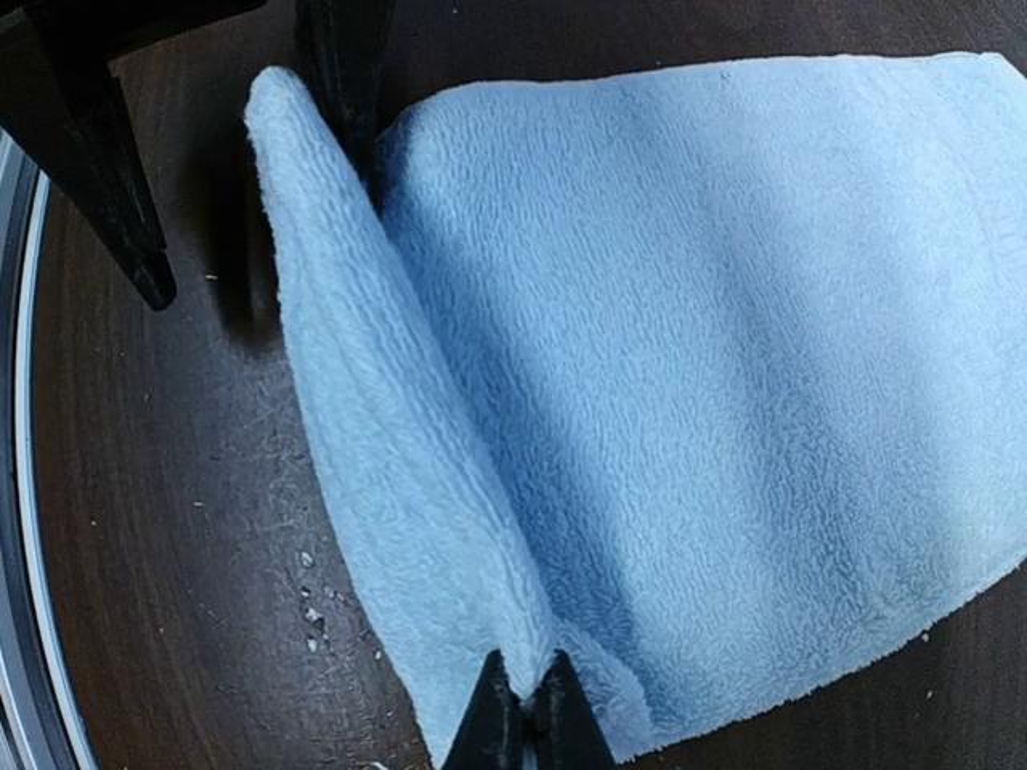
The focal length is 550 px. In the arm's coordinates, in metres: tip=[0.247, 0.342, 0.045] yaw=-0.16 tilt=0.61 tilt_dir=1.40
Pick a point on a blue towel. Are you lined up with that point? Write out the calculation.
Blue towel: at (661, 368)
Where the gripper would land, going straight down: (529, 645)
Offset right in the image ≈ 0.032 m
Offset up in the image ≈ 0.062 m
Image right, in the arm's axes = (cos(yaw), sin(yaw)) = (cos(-0.16), sin(-0.16)) = (0.987, -0.159)
Image up, in the arm's axes = (-sin(yaw), cos(yaw)) = (0.159, 0.987)
Move = offset right · image right + offset up · image up = 0.032 · (0.987, -0.159) + 0.062 · (0.159, 0.987) = (0.041, 0.056) m
Target = tip + move = (0.247, 0.342) + (0.041, 0.056) = (0.288, 0.398) m
Length of the move = √(0.041² + 0.056²) = 0.069 m
Lined up (within 0.02 m)? 0.069 ≥ 0.02, so no
